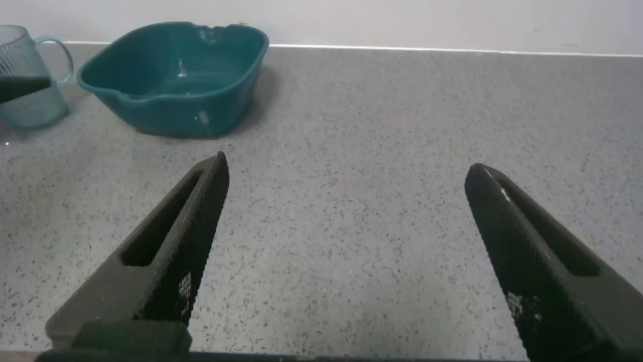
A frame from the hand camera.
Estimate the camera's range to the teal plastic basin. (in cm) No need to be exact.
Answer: About 53 cm.
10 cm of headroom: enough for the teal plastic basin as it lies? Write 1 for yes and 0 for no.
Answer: 1
